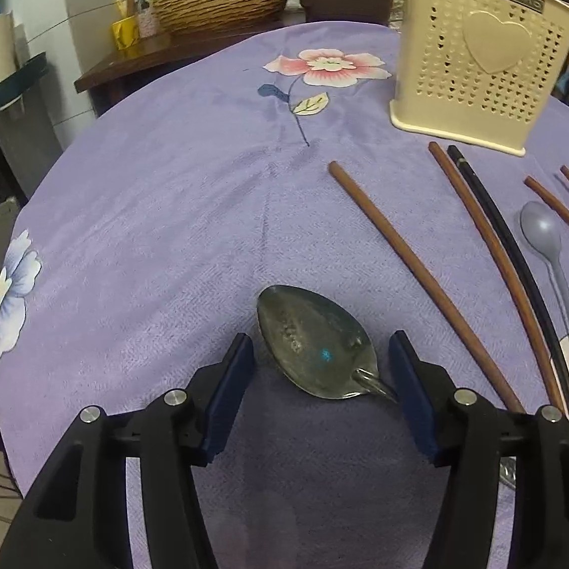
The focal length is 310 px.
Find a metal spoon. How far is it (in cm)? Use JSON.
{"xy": [315, 349], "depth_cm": 11.0}
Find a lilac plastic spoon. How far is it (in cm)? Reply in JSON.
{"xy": [541, 228], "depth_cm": 15.9}
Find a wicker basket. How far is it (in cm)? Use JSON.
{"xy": [219, 3], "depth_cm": 49.1}
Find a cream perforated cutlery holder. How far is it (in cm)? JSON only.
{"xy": [480, 67], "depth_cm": 17.7}
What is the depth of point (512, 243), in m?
0.160
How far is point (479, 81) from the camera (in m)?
0.188
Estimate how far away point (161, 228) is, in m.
0.164
